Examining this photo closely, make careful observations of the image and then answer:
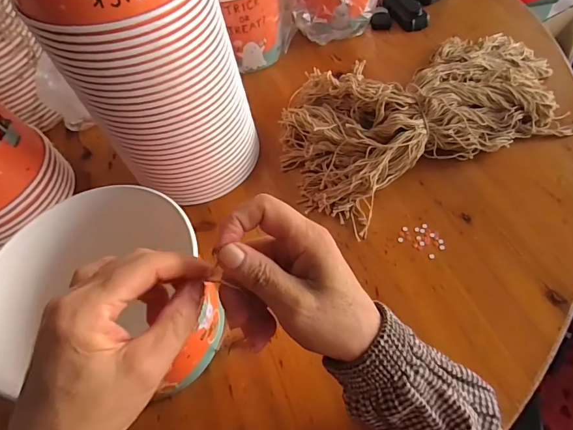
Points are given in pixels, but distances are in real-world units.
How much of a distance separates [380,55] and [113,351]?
0.592 m

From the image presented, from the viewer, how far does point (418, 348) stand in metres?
0.255

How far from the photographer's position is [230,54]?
0.441m

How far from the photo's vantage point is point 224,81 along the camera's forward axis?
1.499ft

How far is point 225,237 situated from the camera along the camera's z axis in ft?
0.770

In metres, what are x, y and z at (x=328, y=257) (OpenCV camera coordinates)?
(0.026, 0.024, 0.232)

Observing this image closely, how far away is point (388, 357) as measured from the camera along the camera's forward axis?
0.783ft

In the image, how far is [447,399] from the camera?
25.0 cm

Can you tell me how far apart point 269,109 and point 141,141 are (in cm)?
23.8

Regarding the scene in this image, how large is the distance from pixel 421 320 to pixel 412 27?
49.8 centimetres

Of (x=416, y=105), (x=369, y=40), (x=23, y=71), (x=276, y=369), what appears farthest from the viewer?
(x=369, y=40)

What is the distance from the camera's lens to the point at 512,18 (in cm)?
62.6

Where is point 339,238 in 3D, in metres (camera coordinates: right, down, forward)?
(0.063, 0.026, 0.447)

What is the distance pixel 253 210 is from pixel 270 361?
0.209 metres

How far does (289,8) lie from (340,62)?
0.381ft

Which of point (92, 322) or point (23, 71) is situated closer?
point (92, 322)

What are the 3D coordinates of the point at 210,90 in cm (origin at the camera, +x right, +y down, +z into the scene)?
(-8.5, -14.5, 45.1)

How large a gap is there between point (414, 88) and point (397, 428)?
384 millimetres

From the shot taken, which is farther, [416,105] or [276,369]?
[416,105]

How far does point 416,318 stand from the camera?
0.393 meters

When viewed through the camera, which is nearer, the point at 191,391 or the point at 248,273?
the point at 248,273

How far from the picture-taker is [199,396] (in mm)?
385

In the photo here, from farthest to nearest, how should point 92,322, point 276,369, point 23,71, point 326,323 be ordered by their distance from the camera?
point 23,71 > point 276,369 > point 326,323 > point 92,322
